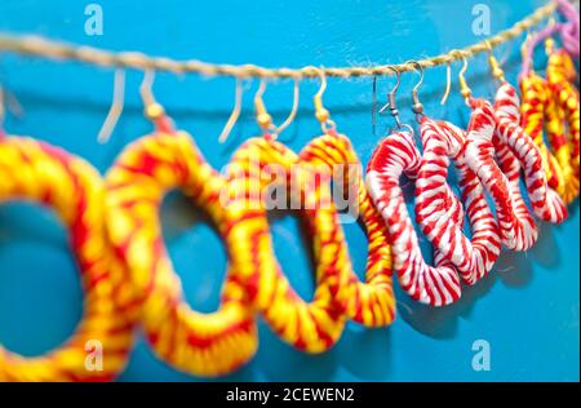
Depth estimate for the earring located at (152, 258), please. (in mm) Number only.
205

Can you measure the earring located at (152, 258) to the gold earring hook located at (114, 107), in mm? Number only.
42

Which is nearer to the camera, would you say: the gold earring hook located at (114, 107) or pixel (403, 109)?
gold earring hook located at (114, 107)

The hoop earring located at (402, 225) or pixel (173, 340), which one's closer?
pixel (173, 340)

does the silver earring hook located at (415, 92) exceed 200 millimeters in distance from the camera
Yes

